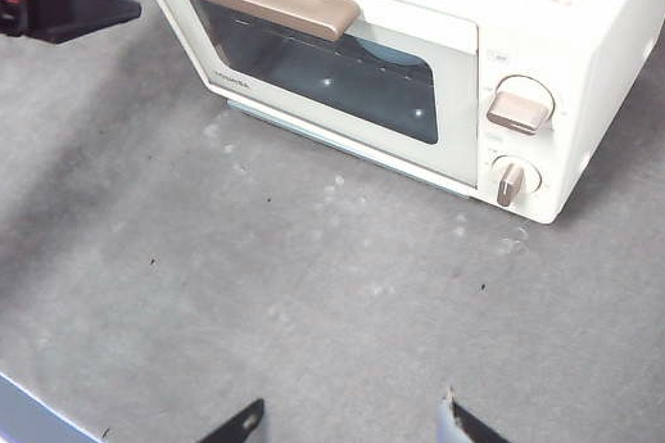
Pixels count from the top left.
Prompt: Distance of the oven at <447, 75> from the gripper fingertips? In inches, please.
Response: 11.9

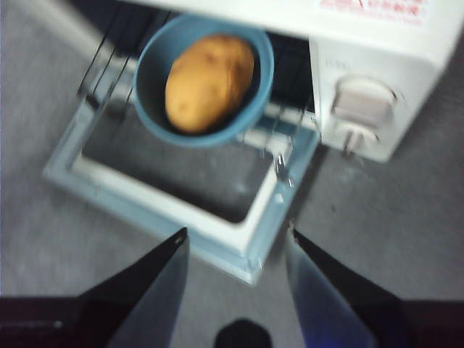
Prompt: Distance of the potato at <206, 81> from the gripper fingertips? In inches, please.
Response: 6.6

